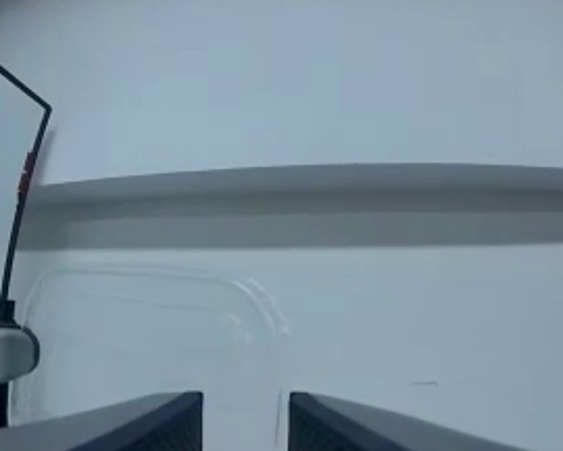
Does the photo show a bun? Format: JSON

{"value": false}

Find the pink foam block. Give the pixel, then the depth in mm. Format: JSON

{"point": null, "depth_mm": null}

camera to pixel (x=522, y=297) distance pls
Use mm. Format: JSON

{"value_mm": 739}

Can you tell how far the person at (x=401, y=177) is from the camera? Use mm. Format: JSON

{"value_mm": null}

